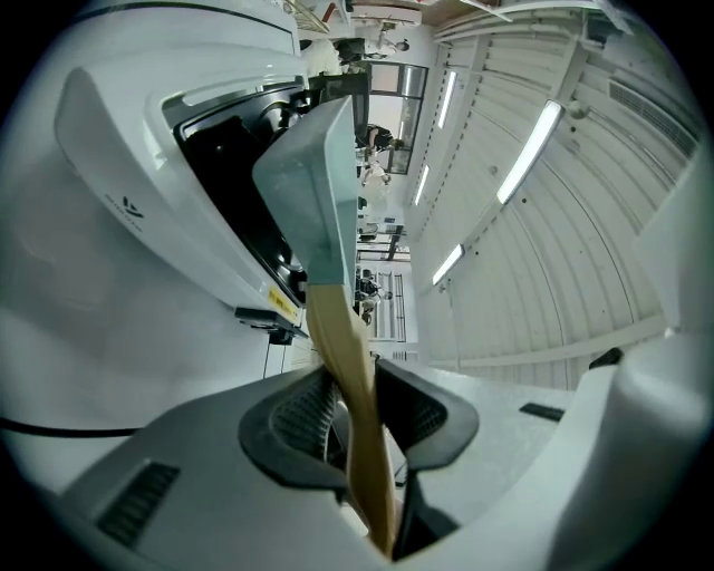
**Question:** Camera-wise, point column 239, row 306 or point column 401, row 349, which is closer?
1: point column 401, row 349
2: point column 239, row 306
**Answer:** 2

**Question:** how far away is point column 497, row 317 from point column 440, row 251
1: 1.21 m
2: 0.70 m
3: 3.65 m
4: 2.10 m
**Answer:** 4

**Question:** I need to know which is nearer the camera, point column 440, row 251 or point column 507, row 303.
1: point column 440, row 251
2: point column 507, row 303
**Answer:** 2

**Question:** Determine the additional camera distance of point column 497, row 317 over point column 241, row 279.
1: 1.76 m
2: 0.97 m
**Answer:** 1

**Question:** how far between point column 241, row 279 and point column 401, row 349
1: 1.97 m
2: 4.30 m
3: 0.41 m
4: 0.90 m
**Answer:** 2

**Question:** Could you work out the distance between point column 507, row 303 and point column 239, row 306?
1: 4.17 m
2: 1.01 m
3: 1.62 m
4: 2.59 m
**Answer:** 4

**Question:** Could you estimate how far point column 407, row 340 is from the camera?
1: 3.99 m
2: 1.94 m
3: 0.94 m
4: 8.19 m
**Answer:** 1

